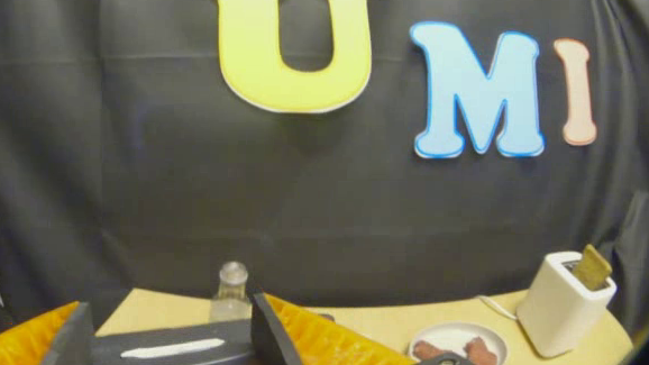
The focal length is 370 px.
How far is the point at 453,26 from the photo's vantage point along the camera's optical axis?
725mm

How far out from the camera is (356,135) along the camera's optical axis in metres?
0.726

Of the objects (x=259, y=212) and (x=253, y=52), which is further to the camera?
(x=259, y=212)

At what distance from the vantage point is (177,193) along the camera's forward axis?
0.678 meters

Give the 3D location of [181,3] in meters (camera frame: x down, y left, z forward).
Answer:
(-0.413, 0.263, 0.600)

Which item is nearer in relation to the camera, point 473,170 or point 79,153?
point 79,153

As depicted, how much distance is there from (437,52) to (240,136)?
0.477 meters

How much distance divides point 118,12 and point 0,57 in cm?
31.0

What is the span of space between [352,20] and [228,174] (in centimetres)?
43.5

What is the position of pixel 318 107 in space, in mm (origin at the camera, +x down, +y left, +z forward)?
(-162, 8, 686)

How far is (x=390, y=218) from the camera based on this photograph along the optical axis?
0.776m

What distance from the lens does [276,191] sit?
0.719m

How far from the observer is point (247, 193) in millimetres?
708

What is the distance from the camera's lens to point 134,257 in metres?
0.697

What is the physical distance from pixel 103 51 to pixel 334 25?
482 mm

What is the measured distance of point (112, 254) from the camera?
2.260 feet

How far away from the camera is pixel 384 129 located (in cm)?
73.5

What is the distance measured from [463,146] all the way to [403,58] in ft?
0.818

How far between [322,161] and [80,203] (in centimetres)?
53.1

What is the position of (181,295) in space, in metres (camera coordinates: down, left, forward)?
(0.305, 0.303, 0.743)

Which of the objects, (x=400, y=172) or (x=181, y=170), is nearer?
(x=181, y=170)
